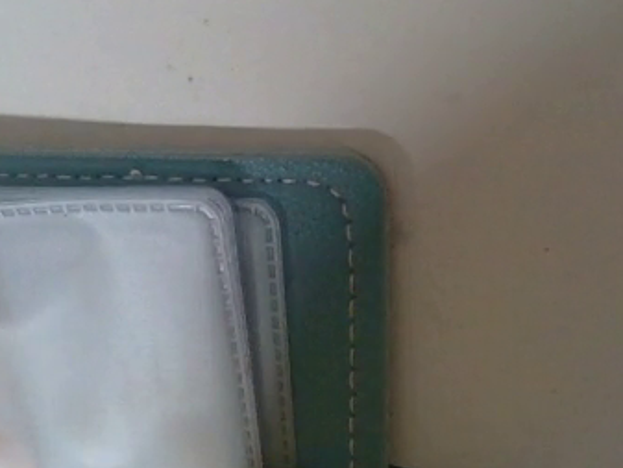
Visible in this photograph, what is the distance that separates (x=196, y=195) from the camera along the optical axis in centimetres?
8.2

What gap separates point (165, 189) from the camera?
0.08 meters

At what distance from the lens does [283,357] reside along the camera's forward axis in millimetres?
86

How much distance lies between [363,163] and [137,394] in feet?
0.14

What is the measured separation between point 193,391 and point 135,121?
34 mm

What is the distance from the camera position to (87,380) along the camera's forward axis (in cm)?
9.3

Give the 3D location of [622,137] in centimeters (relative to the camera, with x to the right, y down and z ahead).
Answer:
(2.9, -0.9, 7.0)

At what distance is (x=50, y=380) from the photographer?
0.308 feet

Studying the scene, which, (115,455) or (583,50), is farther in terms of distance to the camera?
(115,455)

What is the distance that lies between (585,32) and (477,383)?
39 mm

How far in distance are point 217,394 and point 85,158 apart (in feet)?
0.11

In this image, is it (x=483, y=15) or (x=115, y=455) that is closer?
(x=483, y=15)

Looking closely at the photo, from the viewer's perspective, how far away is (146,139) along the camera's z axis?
0.284 feet

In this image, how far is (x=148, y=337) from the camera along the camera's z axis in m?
0.09

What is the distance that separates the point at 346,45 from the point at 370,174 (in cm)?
1.4

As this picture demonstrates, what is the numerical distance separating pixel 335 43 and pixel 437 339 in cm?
3.4

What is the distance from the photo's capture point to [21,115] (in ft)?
0.30

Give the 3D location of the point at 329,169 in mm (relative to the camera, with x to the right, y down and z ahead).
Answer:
(2, -7, 79)

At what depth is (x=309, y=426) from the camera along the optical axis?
0.09 meters

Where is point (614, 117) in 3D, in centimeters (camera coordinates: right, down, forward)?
(2.8, -1.1, 7.0)
